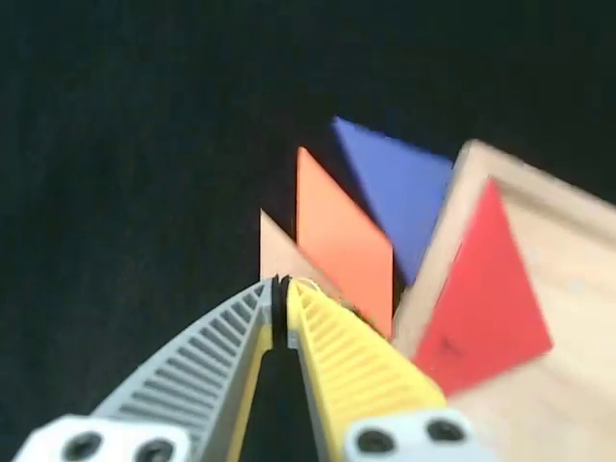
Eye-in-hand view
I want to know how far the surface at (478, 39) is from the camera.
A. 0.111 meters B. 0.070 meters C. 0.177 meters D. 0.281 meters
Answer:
C.
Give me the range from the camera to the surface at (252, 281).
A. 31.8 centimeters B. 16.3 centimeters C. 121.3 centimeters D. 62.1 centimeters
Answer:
B.
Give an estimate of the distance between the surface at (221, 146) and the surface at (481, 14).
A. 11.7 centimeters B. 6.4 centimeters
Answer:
A.
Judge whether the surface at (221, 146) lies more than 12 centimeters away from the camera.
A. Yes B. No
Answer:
A.
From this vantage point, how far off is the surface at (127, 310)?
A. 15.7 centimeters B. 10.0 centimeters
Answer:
A.
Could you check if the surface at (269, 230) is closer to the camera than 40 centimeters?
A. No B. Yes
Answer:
B.
